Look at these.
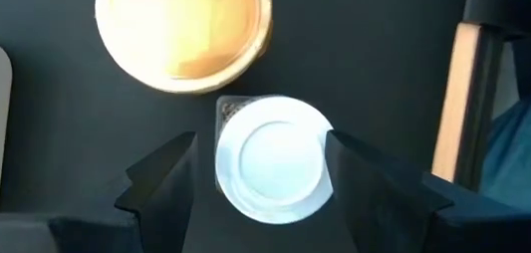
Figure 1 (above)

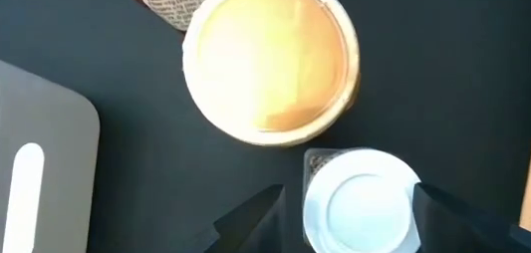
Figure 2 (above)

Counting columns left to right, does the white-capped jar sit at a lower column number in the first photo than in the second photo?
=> yes
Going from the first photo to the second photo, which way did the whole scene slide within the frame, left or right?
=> right
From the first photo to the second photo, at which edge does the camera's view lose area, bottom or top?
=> bottom
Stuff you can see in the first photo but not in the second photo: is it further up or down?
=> down
